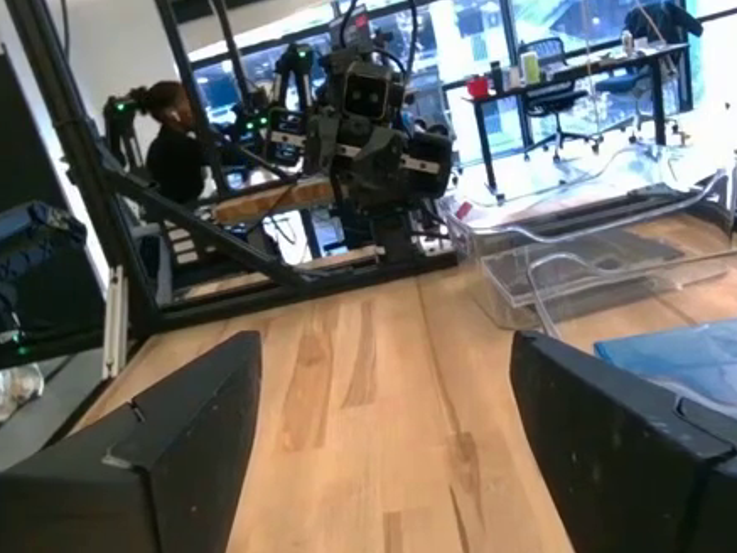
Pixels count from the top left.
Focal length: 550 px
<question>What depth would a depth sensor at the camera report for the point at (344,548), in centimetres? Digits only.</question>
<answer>32.5</answer>
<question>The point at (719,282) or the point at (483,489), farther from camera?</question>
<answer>point at (719,282)</answer>
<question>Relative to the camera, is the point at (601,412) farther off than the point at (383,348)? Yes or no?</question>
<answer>No.</answer>
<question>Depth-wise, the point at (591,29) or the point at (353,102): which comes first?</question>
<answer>point at (353,102)</answer>
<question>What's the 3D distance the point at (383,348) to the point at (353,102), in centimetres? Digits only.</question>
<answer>24.6</answer>
